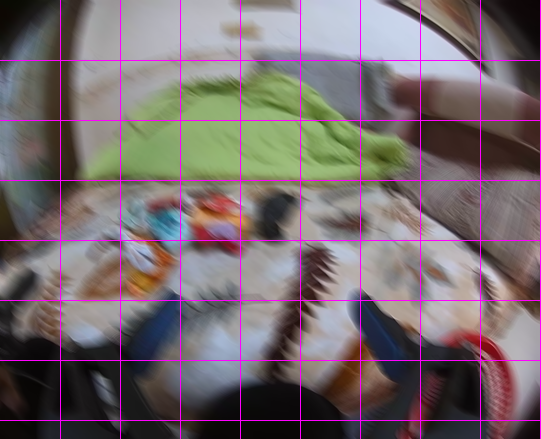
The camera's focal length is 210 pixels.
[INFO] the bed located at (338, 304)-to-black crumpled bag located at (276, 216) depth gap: 0.090 m
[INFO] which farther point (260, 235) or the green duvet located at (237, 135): The green duvet located at (237, 135)
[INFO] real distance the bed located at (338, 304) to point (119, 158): 0.793 m
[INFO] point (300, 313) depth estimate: 0.220 m
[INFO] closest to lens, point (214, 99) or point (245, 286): Point (245, 286)
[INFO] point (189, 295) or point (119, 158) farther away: Point (119, 158)
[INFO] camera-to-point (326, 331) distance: 0.201 m
